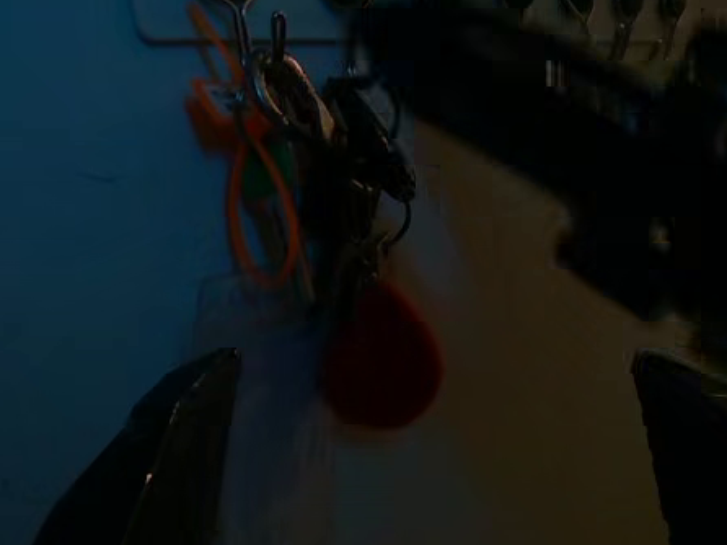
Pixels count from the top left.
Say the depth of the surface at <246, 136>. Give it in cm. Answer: 17.0
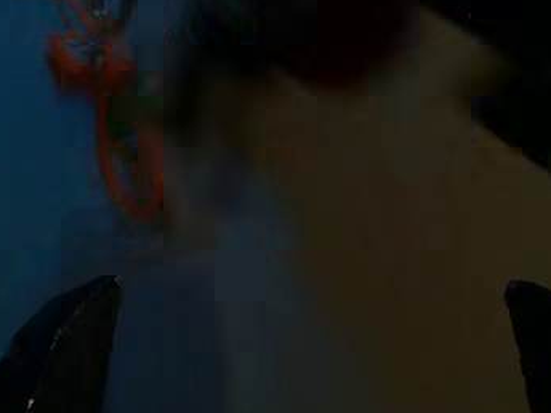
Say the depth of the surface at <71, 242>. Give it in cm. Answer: 17.6
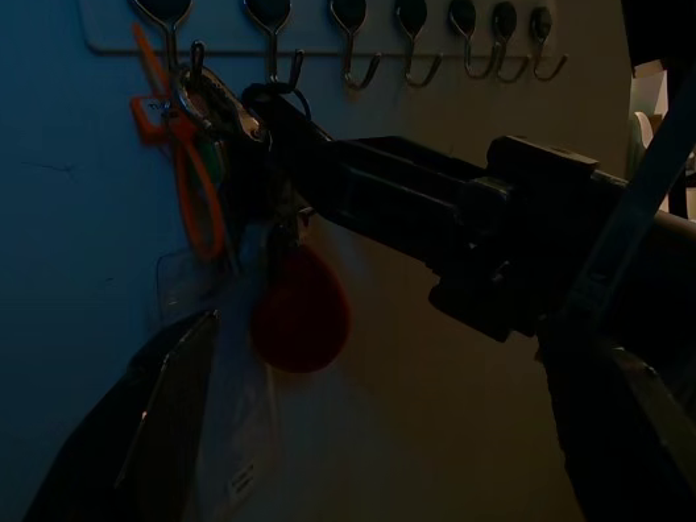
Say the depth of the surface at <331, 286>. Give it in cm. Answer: 19.2
